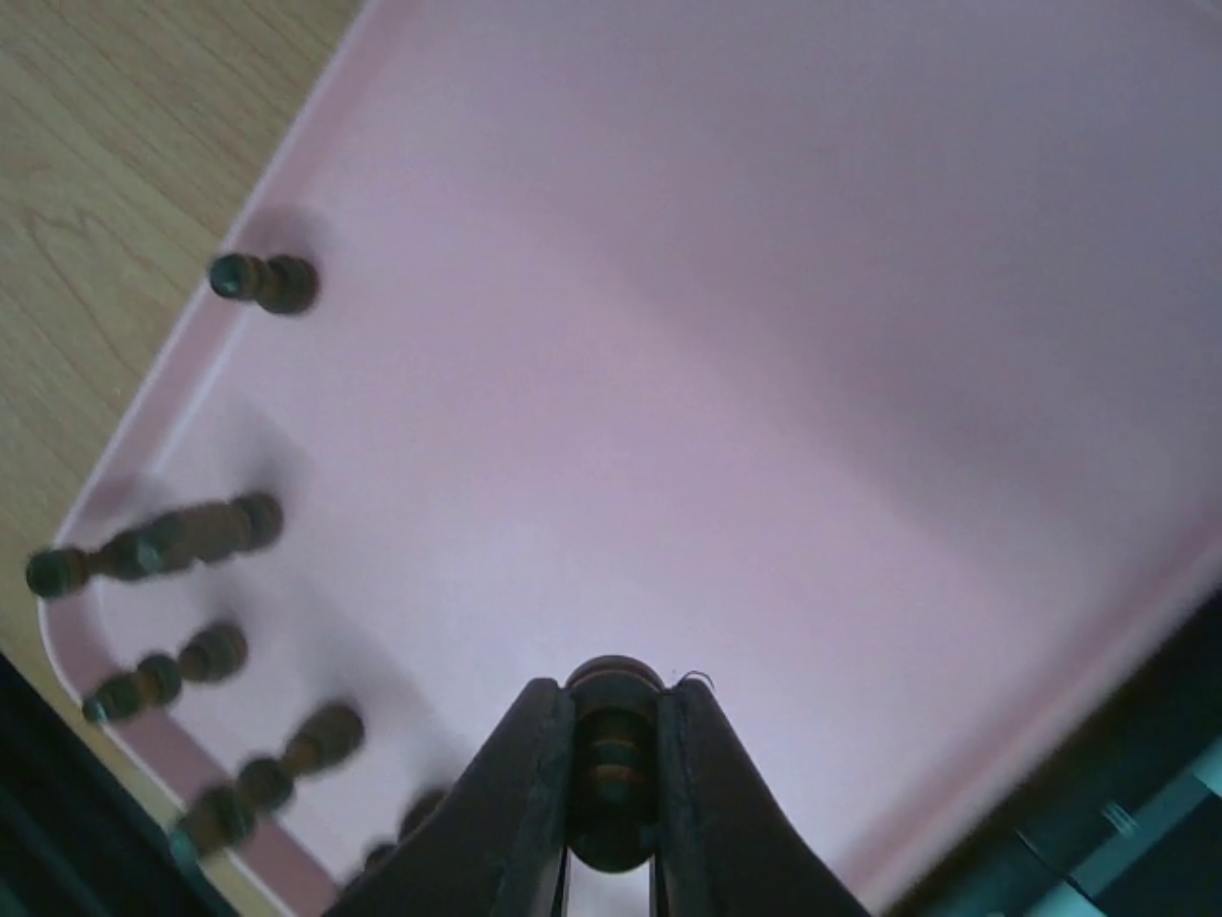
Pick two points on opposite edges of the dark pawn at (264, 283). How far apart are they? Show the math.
Real size ≈ 2.7 cm
Opposite edges: (208, 281), (317, 286)
Size in the image = √((317 − 208)² + (286 − 281)²) = 109 px
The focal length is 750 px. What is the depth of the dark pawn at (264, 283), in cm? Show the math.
Distance = focal length × real size / size in the image = 750 × 2.7 / 109 = 18.6 cm
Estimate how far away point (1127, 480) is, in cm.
15.5
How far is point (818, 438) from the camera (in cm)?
17.1
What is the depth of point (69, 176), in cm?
21.9
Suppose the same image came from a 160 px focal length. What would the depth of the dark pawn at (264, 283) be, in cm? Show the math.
Distance = focal length × real size / size in the image = 160 × 2.7 / 109 = 4.0 cm
